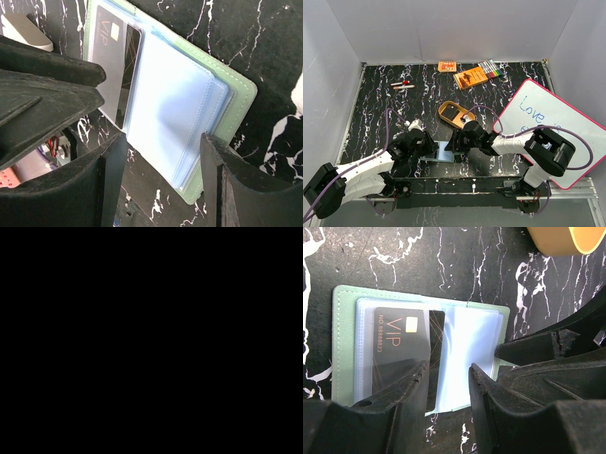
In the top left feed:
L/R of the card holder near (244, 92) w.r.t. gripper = right
